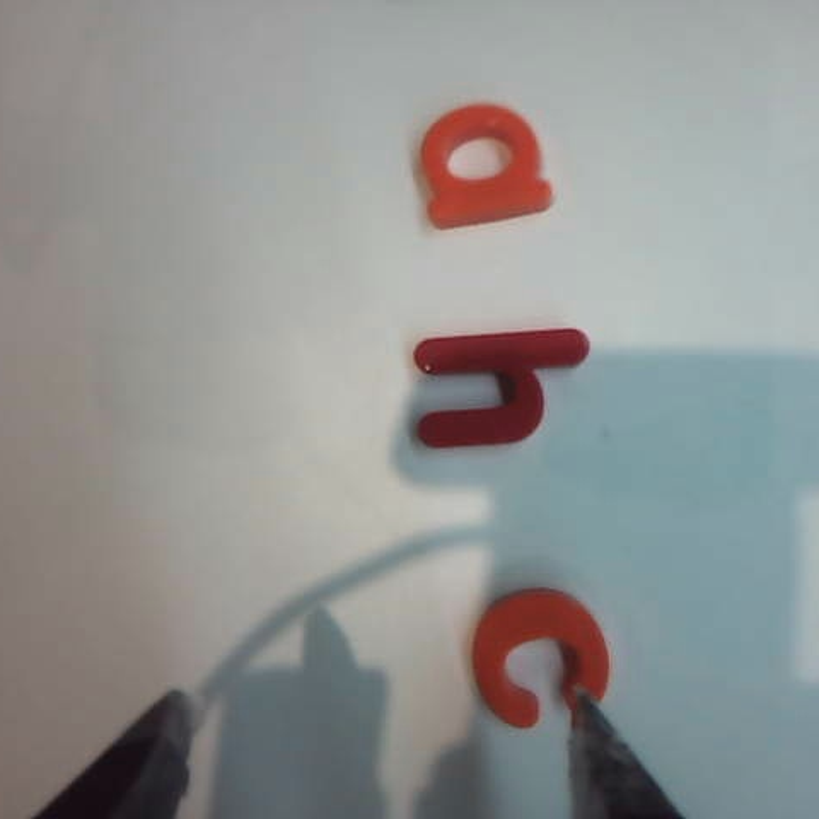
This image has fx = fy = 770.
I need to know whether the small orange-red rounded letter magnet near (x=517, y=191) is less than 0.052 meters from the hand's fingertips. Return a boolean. false
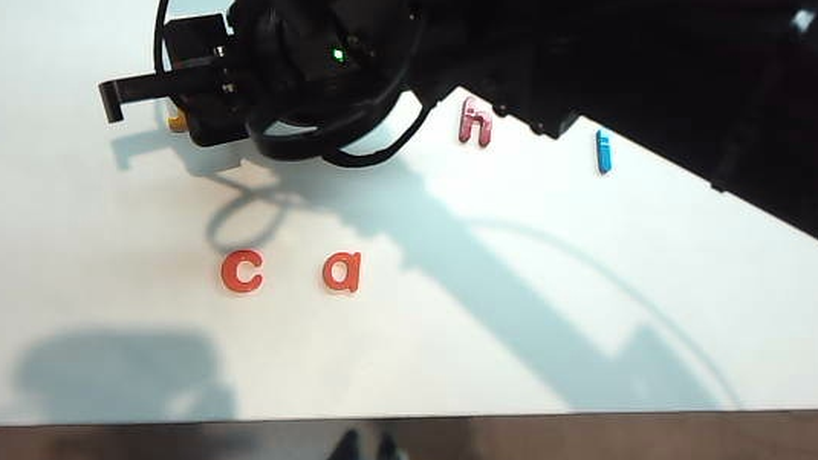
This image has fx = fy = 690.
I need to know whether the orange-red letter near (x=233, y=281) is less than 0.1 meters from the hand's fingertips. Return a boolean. false
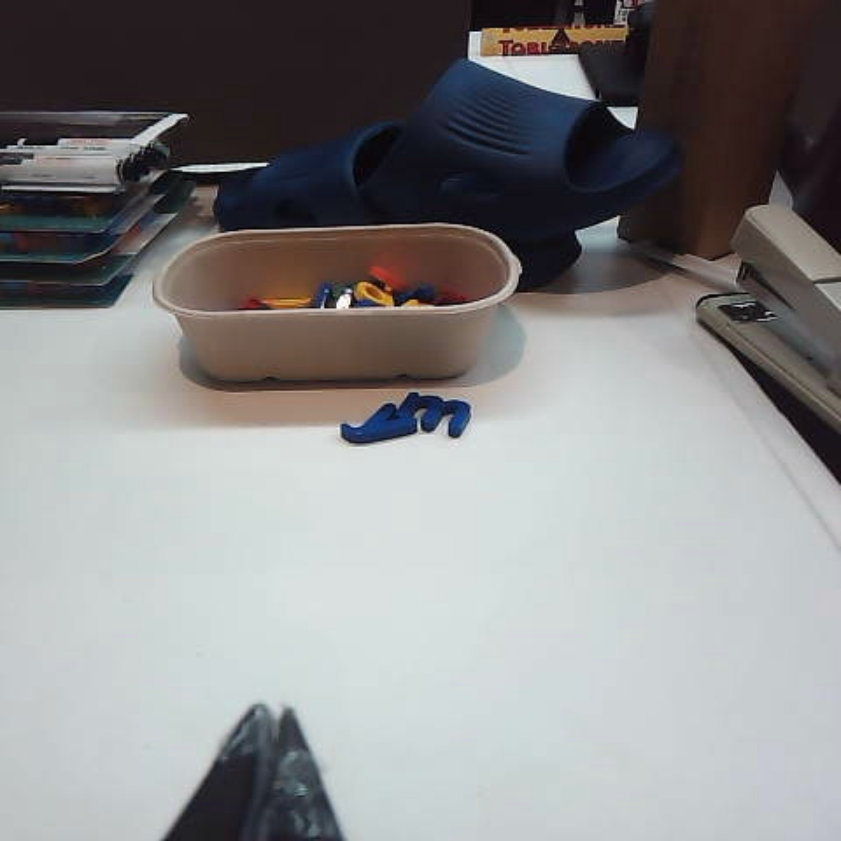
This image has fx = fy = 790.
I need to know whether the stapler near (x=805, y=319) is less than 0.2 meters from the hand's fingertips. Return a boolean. false
